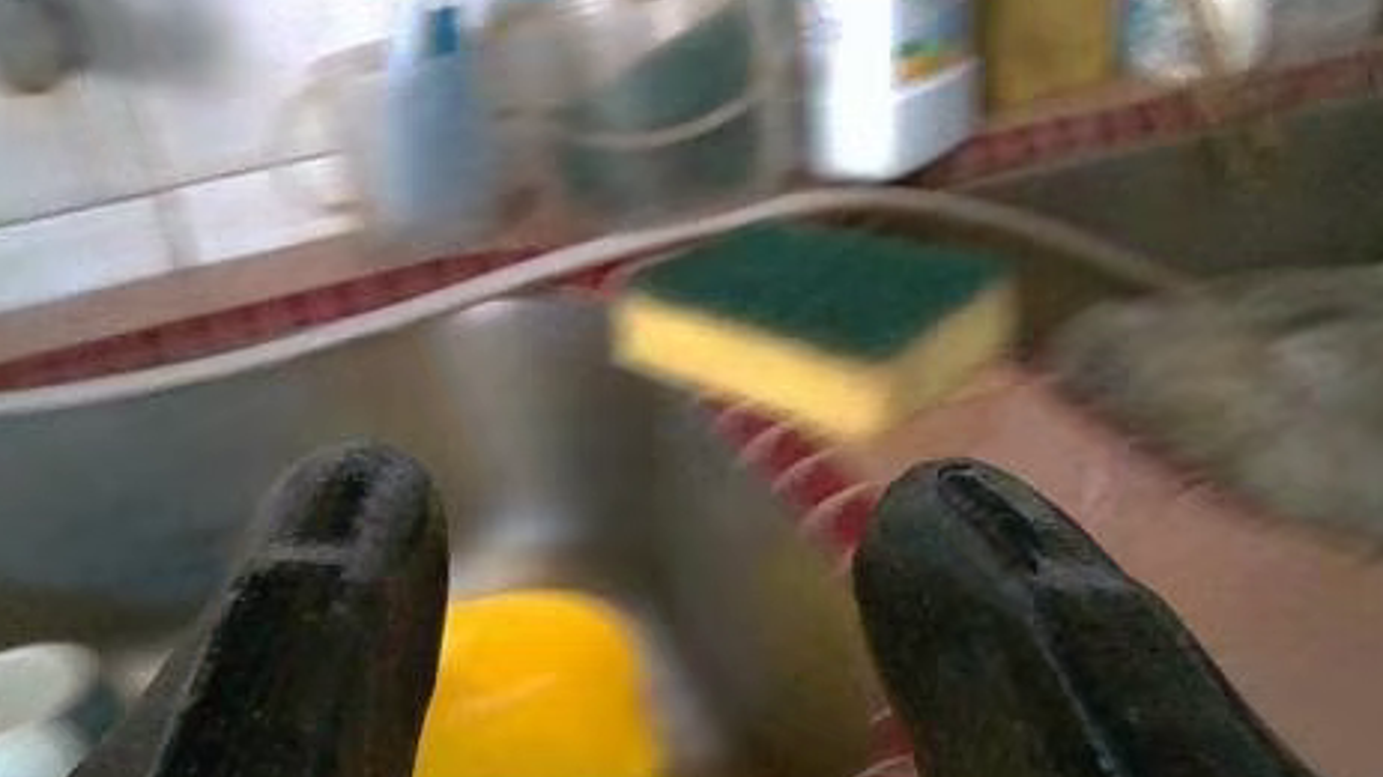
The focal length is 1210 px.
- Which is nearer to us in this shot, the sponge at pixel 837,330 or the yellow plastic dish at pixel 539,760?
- The sponge
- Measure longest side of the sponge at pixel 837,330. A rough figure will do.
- 4 inches
